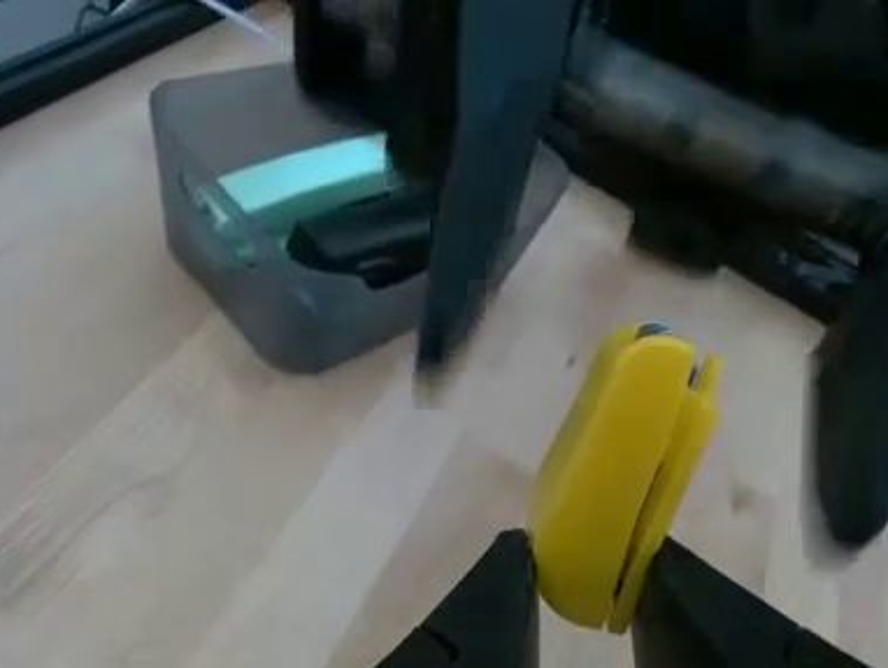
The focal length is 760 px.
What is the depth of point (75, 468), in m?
0.314
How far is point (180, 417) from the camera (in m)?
0.345
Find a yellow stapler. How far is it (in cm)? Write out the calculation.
Pixel: (573, 592)
Endpoints: (556, 611), (677, 336)
Span in pixels = sqrt((677 - 556)^2 + (611 - 336)^2) = 300 px
True span: about 3.8 cm
Distance = focal length * true span / span in pixels = 760 * 3.8 / 300 = 9.6 cm
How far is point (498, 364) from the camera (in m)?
0.439
